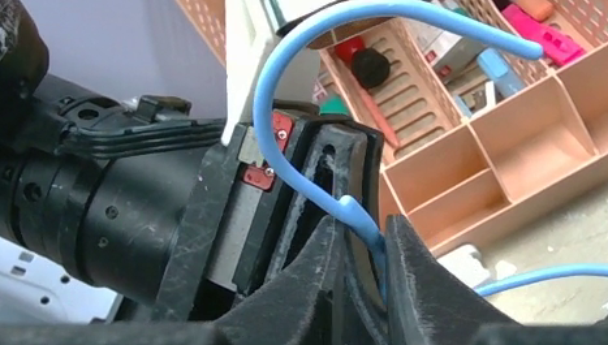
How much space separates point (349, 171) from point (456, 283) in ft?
0.20

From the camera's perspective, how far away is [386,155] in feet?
1.89

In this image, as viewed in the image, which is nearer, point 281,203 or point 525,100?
point 281,203

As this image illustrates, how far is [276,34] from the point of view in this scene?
0.14 m

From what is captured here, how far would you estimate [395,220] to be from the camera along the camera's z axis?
13.7 cm

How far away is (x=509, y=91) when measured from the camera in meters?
0.53

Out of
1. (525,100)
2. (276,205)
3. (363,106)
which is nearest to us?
(276,205)

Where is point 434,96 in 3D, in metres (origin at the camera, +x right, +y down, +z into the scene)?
(0.137, -0.079, 0.582)

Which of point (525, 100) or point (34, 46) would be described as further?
point (525, 100)

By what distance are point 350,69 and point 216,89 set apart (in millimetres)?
179

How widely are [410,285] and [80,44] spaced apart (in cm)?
61.0

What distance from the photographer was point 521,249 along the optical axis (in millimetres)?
466

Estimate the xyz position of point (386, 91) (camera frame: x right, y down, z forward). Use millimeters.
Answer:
(93, -91, 629)

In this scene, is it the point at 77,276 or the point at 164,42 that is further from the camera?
the point at 164,42

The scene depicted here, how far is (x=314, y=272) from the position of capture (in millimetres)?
102

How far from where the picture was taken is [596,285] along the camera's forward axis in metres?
0.42

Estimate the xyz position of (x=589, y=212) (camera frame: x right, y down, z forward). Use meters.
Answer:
(0.242, 0.034, 0.454)

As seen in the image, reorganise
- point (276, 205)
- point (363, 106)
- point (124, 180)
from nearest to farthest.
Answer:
point (276, 205), point (124, 180), point (363, 106)

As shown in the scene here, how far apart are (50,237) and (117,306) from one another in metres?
0.26

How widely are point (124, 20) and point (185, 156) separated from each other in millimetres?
503

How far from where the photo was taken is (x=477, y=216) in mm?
481

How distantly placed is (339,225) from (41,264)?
0.35 meters

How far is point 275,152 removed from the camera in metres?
0.14
